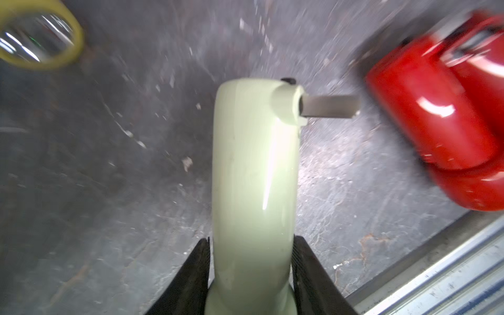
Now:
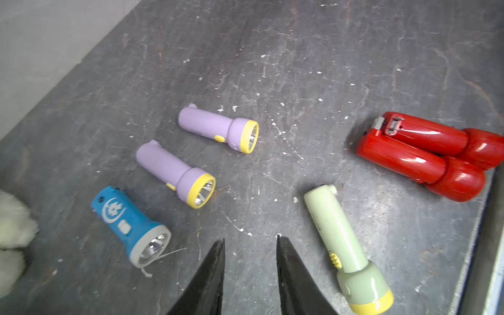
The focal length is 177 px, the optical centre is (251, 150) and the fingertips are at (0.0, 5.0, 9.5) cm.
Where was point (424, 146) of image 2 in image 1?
[488, 110]
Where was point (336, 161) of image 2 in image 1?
[325, 77]
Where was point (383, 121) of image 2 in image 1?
[458, 25]
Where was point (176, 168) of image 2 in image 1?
out of view
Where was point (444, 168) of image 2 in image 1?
[487, 157]
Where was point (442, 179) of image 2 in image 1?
[468, 172]
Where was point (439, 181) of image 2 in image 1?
[459, 172]
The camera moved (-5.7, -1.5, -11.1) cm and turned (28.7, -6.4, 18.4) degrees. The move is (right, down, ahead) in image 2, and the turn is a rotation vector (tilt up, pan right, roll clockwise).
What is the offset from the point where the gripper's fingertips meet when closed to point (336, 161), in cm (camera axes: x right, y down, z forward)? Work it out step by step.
Same point in image 1: (325, 77)
Lens distortion: small, but non-square pixels can throw off triangulation
Estimated depth ≈ 25.8 cm
Right of the camera ≈ 12.4 cm
Down from the camera ≈ 1.4 cm
From the fingertips = (right, down, depth) - fingertips = (12.4, 1.4, 25.8) - (0.0, 5.0, 9.5) = (12.4, -3.6, 16.3) cm
Is that point where the fingertips would close? no
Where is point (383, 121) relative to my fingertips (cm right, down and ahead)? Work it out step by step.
Same point in image 1: (458, 25)
Lens distortion: small
Corrected for the turn = (458, 25) rotated by (-28.7, 6.4, -18.4) degrees = (414, 73)
Parallax in y = 73 - 121 = -48 px
Pixels from centre = 73 - 150 = -77 px
Depth = (focal length × move down - pixels from centre × move ahead) / parallax = (177 × (-1.5) - (-77) × (-11.1)) / (-48) = (-265.5 - 854.7) / (-48) = -1120.2 / (-48) = 23.3 cm
Right of the camera ≈ 17.3 cm
Down from the camera ≈ -3.6 cm
From the fingertips = (right, down, depth) - fingertips = (17.3, -3.6, 23.3) - (0.0, 5.0, 9.5) = (17.3, -8.6, 13.8) cm
Is that point where the fingertips would close? no
